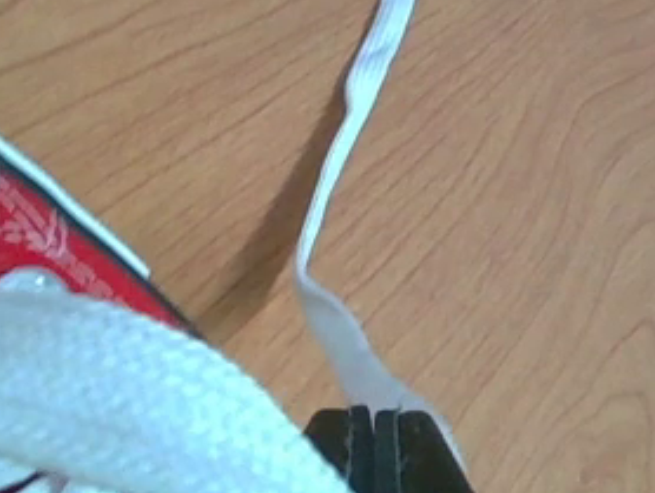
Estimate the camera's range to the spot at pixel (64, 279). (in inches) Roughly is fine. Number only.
6
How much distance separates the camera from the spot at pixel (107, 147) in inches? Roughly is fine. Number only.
8
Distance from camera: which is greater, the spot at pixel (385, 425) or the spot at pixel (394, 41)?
spot at pixel (394, 41)
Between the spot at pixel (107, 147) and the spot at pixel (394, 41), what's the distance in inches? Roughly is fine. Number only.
4
